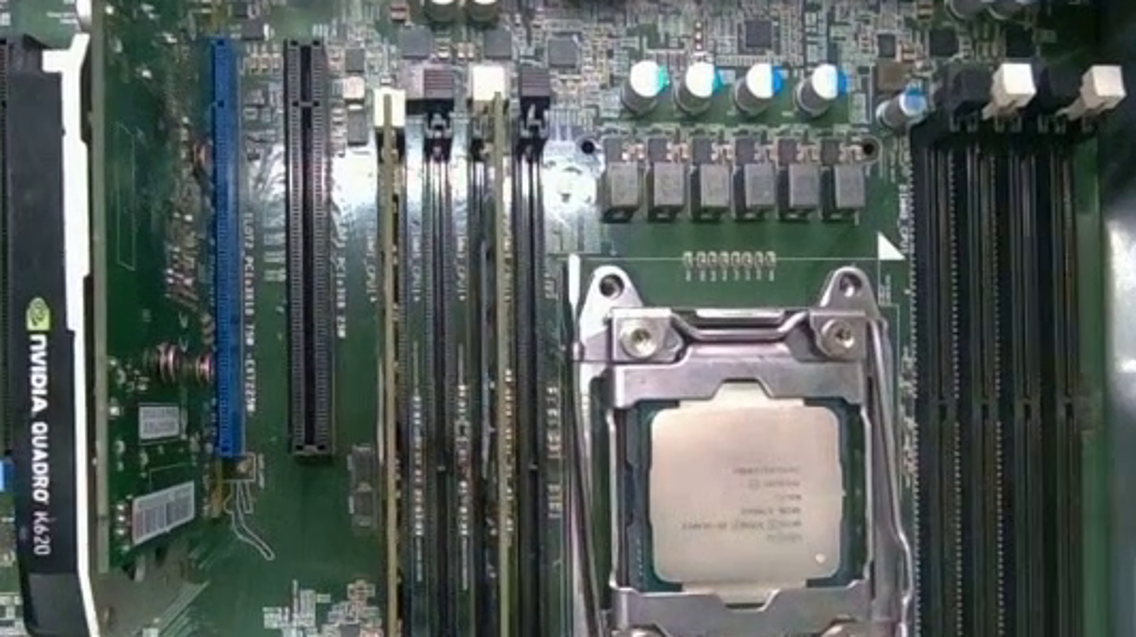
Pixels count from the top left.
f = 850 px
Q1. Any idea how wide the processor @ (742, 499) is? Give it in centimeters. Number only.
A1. 4.4

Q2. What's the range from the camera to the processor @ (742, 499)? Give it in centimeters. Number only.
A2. 18.7

